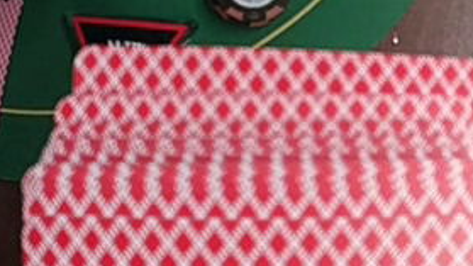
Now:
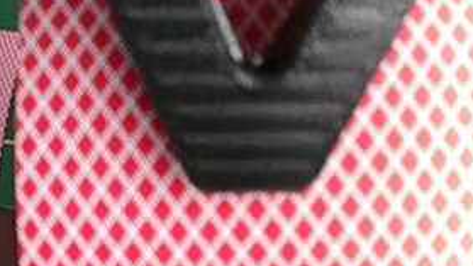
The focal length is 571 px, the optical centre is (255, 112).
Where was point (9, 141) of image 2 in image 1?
[6, 110]
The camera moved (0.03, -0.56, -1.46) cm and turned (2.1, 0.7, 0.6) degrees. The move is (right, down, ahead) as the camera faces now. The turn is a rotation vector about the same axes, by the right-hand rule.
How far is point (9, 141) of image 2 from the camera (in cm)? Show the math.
Match in image 1: (6, 110)
Lens distortion: too large to triangulate
Estimated depth ≈ 29.4 cm
